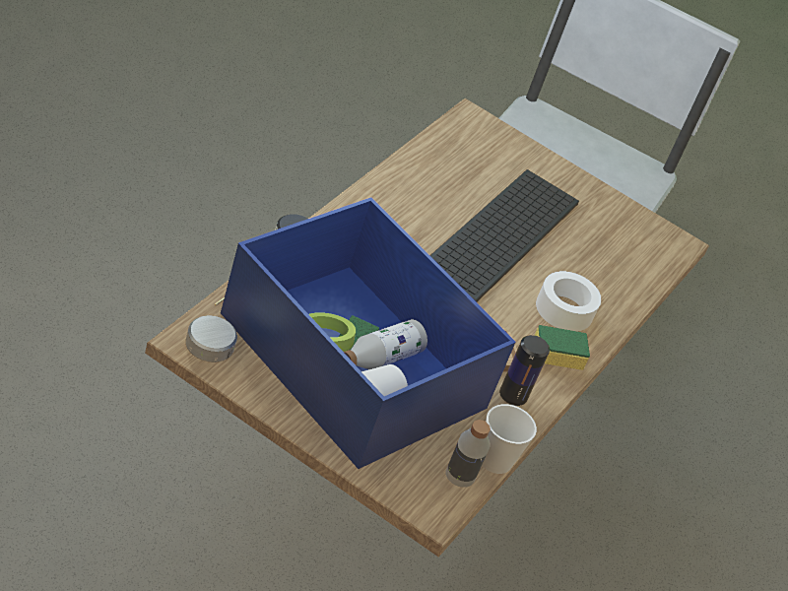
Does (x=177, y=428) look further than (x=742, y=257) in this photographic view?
No

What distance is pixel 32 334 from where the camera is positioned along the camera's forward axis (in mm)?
3702

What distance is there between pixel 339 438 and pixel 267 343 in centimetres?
21.6

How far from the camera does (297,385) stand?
9.135 feet

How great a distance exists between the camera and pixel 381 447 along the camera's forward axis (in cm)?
272.5

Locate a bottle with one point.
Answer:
(388, 345)

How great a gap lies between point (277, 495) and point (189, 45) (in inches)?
63.51

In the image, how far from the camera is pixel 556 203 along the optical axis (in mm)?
3356

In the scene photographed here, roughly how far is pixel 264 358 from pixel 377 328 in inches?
8.67

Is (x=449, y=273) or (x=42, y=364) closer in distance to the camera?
(x=449, y=273)

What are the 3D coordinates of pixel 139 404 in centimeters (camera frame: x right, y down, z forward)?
(-56.2, 24.0, 363.3)

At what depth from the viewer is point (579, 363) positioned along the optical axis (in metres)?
3.023

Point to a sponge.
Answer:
(565, 347)

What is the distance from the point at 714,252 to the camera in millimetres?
4571

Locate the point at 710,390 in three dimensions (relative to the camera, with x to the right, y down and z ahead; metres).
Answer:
(0.799, 0.240, 4.150)

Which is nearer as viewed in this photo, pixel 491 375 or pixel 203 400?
pixel 491 375

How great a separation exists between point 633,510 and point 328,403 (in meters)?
1.281

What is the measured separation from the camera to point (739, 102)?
16.948ft

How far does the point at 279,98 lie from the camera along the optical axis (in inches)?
179.92
